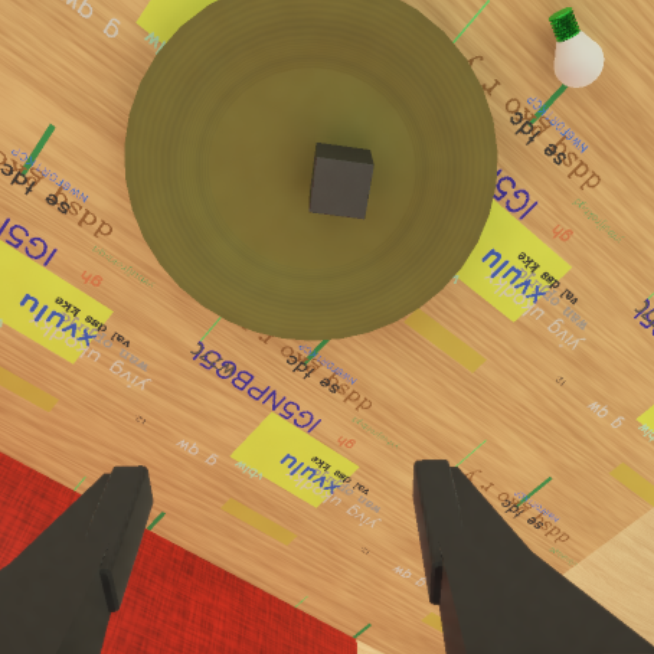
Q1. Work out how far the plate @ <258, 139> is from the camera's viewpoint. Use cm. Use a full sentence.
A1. Looking through the camera, the plate @ <258, 139> is about 35.5 centimeters away.

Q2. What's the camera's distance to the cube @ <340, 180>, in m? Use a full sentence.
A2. From the viewpoint of this photo, the cube @ <340, 180> is 0.337 meters away.

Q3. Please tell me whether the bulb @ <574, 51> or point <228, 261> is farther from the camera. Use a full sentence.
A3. When the bulb @ <574, 51> and point <228, 261> are compared by camera distance, the farther is point <228, 261>.

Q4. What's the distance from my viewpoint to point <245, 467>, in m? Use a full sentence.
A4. The range from the camera to point <245, 467> is 0.471 meters.

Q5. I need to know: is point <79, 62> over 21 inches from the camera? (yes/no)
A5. no

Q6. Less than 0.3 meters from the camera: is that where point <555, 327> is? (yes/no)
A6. no

